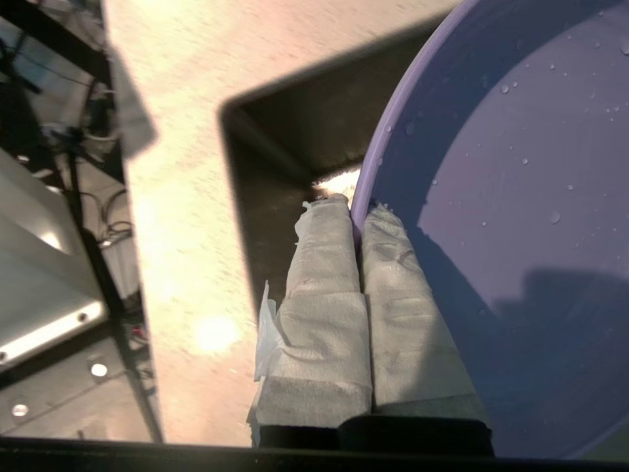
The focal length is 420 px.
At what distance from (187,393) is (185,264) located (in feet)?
0.34

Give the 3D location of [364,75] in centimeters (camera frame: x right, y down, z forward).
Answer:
(4.4, -14.2, 37.6)

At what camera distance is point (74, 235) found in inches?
19.34

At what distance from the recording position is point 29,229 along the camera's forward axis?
1.340 ft

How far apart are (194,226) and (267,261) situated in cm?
6.8

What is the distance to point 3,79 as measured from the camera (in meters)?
0.56

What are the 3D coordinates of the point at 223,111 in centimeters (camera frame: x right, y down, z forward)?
(-7.9, -10.8, 36.6)

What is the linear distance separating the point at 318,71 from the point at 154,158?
16.2 cm

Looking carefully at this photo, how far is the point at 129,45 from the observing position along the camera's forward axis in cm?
40.5

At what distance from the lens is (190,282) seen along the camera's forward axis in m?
0.35

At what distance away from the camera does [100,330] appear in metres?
0.47

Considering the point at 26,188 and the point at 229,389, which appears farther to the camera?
the point at 26,188

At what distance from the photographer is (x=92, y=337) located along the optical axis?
0.47 meters

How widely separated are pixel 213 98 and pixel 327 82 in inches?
3.97

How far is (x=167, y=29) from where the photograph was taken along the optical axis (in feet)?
1.30

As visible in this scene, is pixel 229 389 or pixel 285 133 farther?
pixel 285 133

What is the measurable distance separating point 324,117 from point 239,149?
0.329ft

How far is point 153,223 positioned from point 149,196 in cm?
2.5

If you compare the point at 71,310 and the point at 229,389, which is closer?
the point at 229,389

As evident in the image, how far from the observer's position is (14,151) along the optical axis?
530 millimetres

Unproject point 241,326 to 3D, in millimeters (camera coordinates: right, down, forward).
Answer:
(-57, 71, 332)
